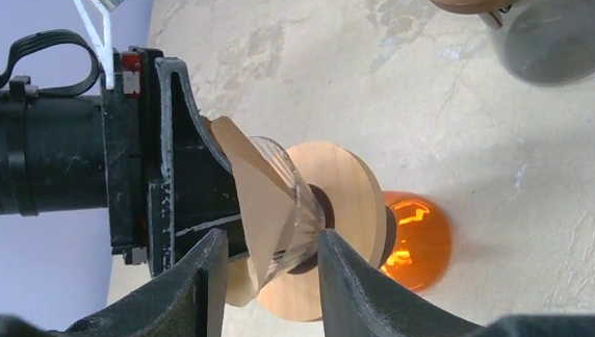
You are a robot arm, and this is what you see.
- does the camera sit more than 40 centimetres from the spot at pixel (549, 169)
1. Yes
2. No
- 2.
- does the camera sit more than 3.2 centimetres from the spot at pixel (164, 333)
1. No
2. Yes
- 2.
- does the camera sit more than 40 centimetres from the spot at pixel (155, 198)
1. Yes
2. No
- 2.
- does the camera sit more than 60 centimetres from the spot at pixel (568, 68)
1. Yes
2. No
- 2.
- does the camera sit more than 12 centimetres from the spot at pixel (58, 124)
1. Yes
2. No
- 1.
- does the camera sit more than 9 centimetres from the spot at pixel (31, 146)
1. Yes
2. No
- 1.
